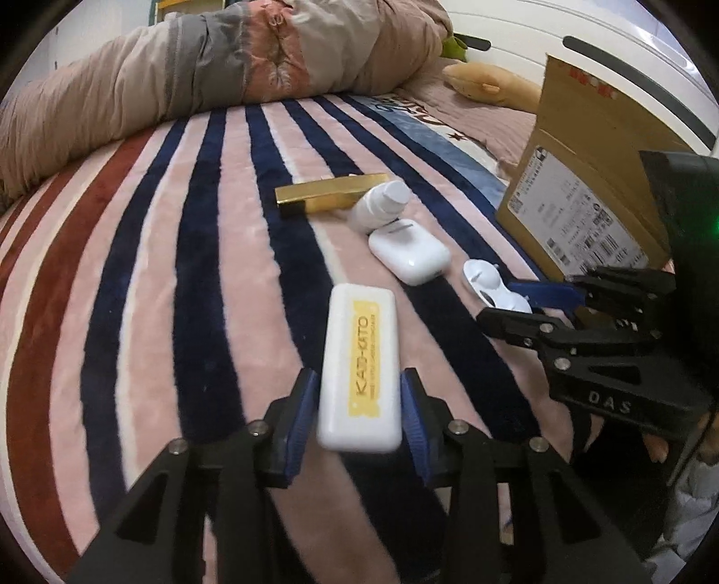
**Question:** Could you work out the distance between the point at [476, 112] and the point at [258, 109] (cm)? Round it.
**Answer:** 40 cm

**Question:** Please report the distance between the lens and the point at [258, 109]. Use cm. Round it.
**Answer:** 39 cm.

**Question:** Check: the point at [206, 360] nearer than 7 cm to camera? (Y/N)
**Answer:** N

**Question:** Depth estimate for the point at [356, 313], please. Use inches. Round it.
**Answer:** Around 5 in.

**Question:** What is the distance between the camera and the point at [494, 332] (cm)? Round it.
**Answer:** Roughly 15 cm.

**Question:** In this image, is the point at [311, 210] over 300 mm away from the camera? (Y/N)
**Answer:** N

